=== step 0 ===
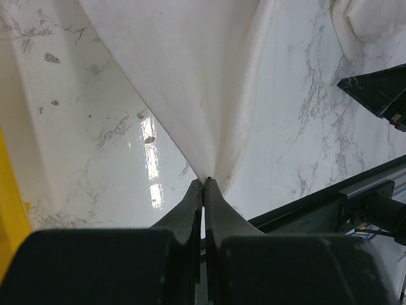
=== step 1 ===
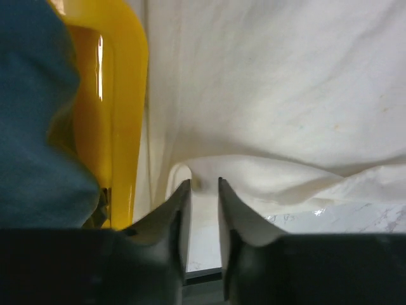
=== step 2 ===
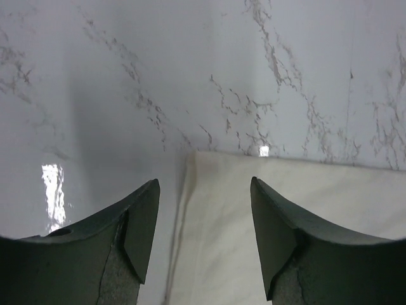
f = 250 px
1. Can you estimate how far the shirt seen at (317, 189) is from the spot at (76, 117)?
About 7.6 inches
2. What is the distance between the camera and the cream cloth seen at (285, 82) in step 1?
About 7.2 inches
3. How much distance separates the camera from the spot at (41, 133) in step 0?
About 7.8 inches
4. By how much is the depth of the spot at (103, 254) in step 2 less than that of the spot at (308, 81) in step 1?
4.7 inches
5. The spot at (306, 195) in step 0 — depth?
About 16.1 inches
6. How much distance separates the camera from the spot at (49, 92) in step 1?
About 3.6 inches
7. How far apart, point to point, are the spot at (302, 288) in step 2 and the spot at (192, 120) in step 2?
About 4.6 inches
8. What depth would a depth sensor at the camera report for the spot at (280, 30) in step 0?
About 11.6 inches
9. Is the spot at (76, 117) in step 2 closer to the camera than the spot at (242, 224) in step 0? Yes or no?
No
